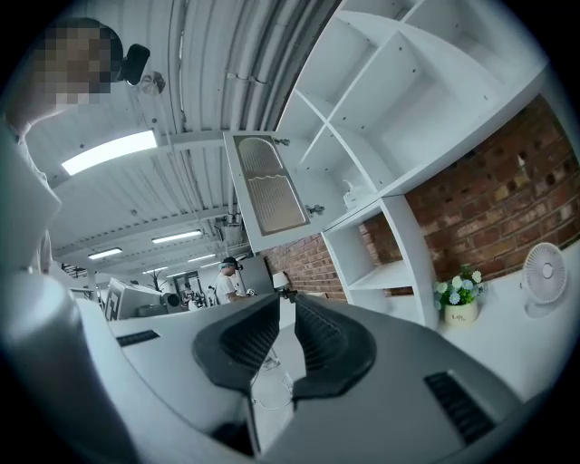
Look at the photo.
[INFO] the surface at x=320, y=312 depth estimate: 3.1 inches
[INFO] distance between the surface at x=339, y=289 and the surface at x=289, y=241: 30.3 inches
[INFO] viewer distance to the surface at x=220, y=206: 119.9 inches
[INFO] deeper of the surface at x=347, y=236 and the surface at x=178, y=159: the surface at x=178, y=159
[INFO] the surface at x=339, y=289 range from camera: 39.3 inches
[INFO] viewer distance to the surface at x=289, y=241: 20.0 inches
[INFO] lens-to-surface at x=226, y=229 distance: 142.1 inches
